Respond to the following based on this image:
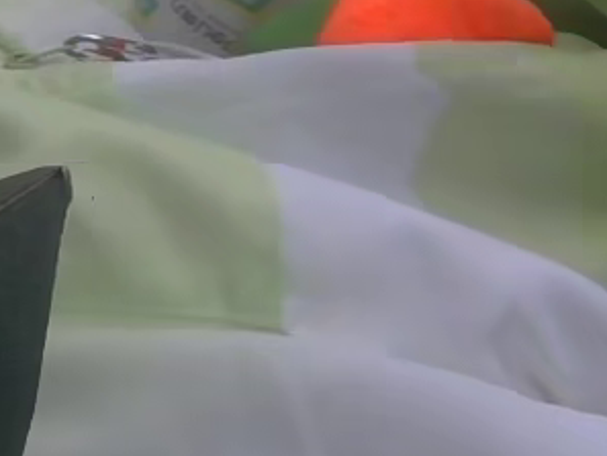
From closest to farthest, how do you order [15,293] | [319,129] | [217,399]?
[15,293], [217,399], [319,129]

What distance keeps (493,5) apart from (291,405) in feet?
0.514

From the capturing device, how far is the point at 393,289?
18.5 cm

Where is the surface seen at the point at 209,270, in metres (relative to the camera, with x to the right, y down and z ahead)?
(-0.021, 0.009, 0.177)

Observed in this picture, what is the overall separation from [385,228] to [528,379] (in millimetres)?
45

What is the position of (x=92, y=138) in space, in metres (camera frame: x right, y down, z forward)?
(-0.047, -0.020, 0.178)

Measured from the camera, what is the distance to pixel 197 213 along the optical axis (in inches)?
7.09

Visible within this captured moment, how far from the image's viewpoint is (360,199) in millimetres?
187

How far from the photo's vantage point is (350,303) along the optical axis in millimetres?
182

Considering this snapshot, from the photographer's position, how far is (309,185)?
0.608ft

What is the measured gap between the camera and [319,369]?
0.493 feet

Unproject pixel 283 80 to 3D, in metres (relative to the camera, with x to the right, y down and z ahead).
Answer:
(-0.006, -0.044, 0.235)

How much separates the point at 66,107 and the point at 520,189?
0.416ft

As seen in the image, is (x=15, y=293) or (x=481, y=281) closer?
(x=15, y=293)

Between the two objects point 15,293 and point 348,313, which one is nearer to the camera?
point 15,293

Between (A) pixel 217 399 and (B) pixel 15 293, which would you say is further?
(A) pixel 217 399

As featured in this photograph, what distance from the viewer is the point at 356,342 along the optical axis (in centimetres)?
17.8

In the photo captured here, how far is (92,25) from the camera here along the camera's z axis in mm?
278

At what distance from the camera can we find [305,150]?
0.746 feet

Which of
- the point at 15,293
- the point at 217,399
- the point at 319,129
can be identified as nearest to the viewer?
the point at 15,293

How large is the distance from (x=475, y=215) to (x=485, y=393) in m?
0.079

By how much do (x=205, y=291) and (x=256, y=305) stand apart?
0.037ft

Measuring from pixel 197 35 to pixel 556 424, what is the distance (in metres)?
0.175
